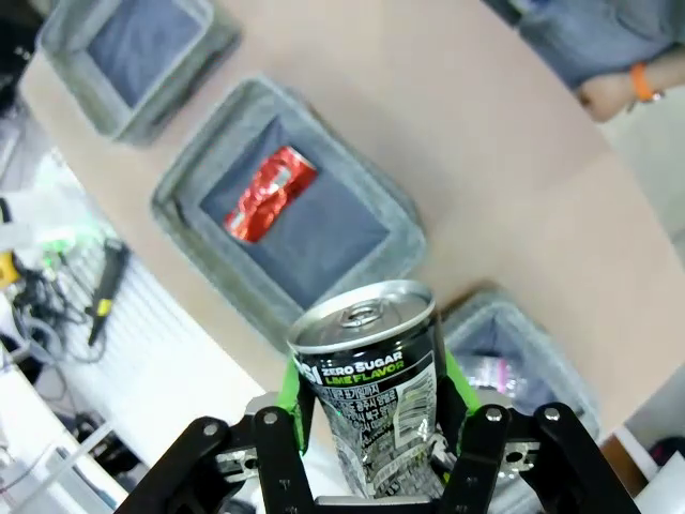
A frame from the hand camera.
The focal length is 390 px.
Prompt: Checking: how far is the point at column 35, row 110 from my camera right now? Give it in inches.
Response: 19.3 in

Prompt: Checking: how far is the point at column 413, row 46 from my camera right now? Give it in inches.
Response: 16.5 in

Prompt: Checking: how far is the point at column 336, row 389 from my camera right now? Give it in inches.
Response: 4.3 in

Prompt: Checking: how far is the point at column 279, row 120 from my camera right now? Give it in inches.
Response: 17.6 in

